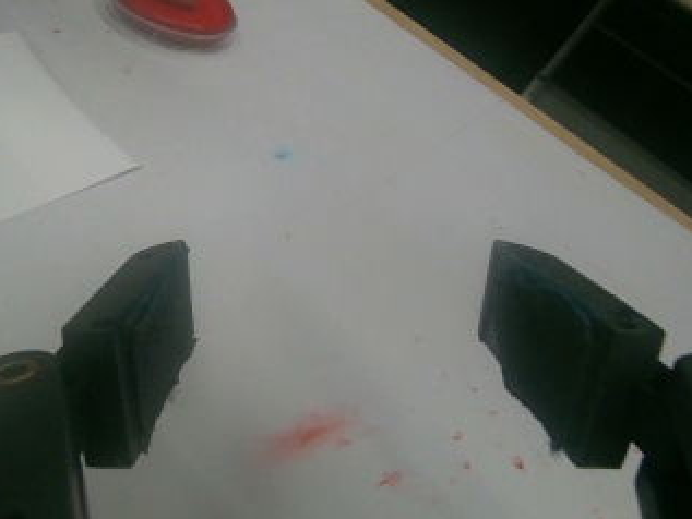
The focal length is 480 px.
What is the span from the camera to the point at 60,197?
0.175m

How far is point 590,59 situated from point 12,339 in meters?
1.716

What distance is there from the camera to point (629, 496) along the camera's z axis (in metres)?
0.203

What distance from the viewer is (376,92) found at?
345mm

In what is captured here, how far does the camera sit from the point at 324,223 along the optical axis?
9.09 inches

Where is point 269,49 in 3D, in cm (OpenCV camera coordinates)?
(-5.3, -14.5, 32.2)

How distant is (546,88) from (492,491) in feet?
5.442

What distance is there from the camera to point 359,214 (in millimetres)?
246

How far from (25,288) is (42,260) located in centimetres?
1.3

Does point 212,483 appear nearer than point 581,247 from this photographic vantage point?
Yes

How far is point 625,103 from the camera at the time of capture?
1.507 metres

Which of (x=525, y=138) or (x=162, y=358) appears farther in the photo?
(x=525, y=138)

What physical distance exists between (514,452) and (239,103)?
220mm

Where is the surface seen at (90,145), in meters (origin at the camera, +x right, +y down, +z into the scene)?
(-0.112, -0.051, 0.199)

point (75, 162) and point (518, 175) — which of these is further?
point (518, 175)

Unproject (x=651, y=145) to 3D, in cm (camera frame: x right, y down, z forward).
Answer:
(91.9, -34.7, 152.2)

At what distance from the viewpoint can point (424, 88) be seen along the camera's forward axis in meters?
0.385

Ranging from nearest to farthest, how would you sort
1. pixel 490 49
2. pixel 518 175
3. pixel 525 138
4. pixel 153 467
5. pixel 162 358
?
1. pixel 162 358
2. pixel 153 467
3. pixel 518 175
4. pixel 525 138
5. pixel 490 49

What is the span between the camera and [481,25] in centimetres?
163.0

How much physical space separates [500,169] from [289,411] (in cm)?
25.5

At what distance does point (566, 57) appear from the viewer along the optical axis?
1522 millimetres

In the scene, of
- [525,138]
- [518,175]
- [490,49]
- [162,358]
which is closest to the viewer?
[162,358]

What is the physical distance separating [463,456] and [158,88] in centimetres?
22.8
